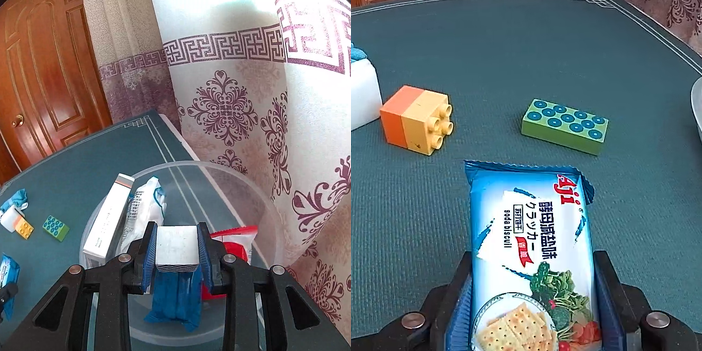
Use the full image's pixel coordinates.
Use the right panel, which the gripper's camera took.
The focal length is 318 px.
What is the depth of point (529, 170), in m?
0.13
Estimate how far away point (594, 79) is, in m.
0.30
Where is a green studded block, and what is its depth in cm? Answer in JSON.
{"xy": [565, 126], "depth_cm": 22.4}
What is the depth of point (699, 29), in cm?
39.5
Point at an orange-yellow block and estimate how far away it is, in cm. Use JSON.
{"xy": [418, 120], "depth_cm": 18.8}
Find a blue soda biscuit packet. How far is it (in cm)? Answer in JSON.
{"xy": [531, 253], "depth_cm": 10.9}
